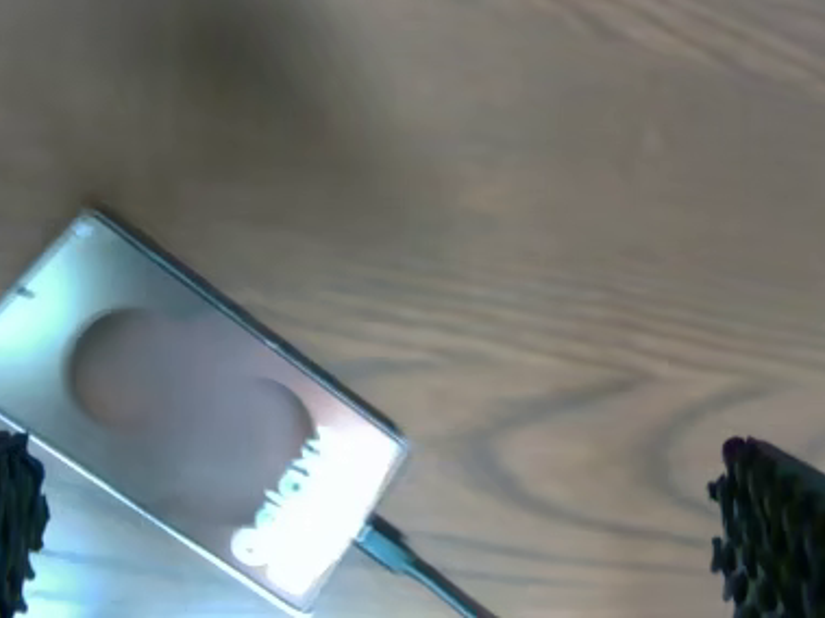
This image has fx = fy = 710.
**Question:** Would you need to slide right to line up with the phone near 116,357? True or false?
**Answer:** false

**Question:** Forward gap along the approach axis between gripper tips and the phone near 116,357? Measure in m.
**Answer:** approximately 0.15 meters

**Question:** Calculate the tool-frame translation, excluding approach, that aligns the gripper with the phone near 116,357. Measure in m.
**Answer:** left by 0.11 meters and down by 0.09 meters

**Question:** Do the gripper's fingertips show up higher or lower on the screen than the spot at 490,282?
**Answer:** lower

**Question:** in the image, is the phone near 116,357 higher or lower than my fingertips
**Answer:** higher

